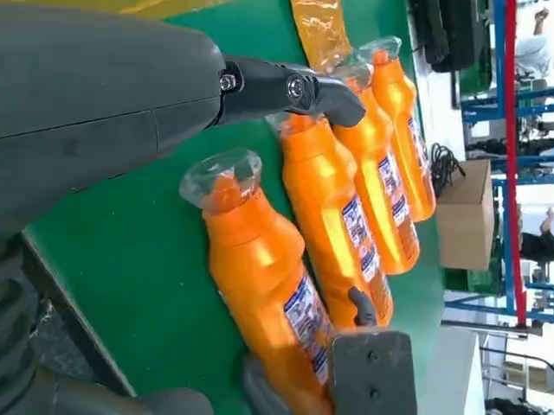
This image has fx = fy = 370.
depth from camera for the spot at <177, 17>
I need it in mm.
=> About 269 mm.
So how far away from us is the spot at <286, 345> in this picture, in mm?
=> About 290 mm.
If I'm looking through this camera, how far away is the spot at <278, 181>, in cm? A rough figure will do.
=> The spot at <278, 181> sits about 38 cm away.
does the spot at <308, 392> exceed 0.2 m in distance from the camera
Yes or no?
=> Yes
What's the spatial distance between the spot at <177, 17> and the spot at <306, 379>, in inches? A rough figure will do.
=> Around 12 in, point to point.
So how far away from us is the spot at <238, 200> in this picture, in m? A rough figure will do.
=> Approximately 0.26 m.
